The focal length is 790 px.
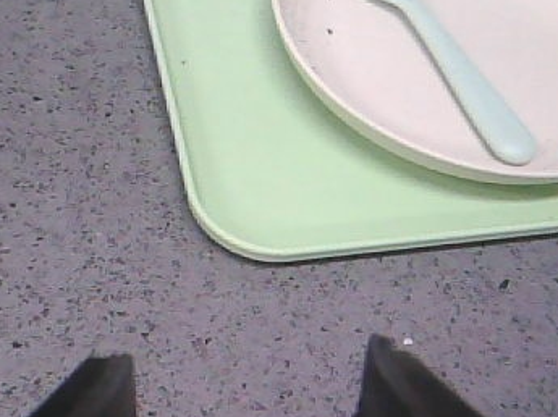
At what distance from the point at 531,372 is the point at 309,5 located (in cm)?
20.7

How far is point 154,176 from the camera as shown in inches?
13.00

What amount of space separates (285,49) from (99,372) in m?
0.30

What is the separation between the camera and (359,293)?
1.037 ft

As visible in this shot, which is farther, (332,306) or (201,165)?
(201,165)

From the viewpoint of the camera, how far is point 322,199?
0.34 meters

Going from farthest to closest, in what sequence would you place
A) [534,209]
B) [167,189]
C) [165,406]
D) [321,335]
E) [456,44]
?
[456,44] → [534,209] → [167,189] → [321,335] → [165,406]

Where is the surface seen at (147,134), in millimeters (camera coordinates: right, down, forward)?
(-57, -32, 343)

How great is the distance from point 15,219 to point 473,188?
0.645 ft

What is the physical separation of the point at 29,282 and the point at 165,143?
0.287ft

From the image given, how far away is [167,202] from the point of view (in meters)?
0.32

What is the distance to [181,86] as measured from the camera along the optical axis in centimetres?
36.0

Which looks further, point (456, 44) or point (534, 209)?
point (456, 44)

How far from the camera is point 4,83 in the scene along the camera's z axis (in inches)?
13.58

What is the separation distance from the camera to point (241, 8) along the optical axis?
0.40 metres

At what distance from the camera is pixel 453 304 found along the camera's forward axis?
0.32m

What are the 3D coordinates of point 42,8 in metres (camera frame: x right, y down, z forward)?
(-0.113, -0.095, 0.377)

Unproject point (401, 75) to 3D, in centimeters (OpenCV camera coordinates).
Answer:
(5.9, -6.5, 38.8)

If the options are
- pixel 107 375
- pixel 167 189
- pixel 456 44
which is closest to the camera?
pixel 107 375

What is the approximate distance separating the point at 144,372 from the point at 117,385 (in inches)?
6.98

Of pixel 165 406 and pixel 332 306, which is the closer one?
pixel 165 406

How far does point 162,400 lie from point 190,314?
3.5 cm

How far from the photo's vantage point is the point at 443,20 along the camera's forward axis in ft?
1.37
